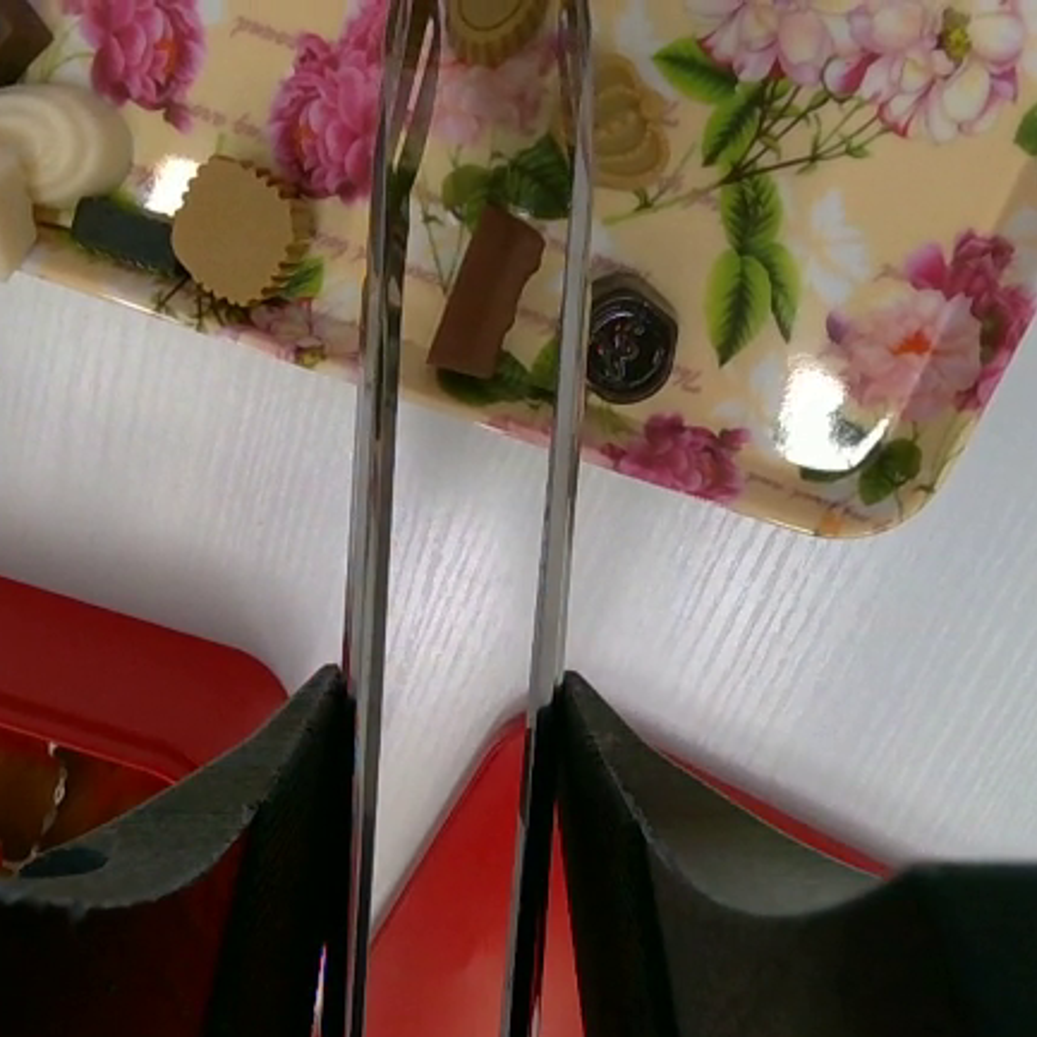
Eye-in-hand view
Q1. Need to know how long the brown chocolate seen at column 501, row 257 is before moving on.
A1. about 3.5 centimeters

Q2. Do you know how wide the brown chocolate seen at column 501, row 257 is?
A2. about 1.4 centimeters

Q3. How far from the camera would you say the flowery tray seen at column 853, row 180 is?
A3. about 20.4 centimeters

Q4. i need the depth for the brown chocolate seen at column 501, row 257
A4. about 20.1 centimeters

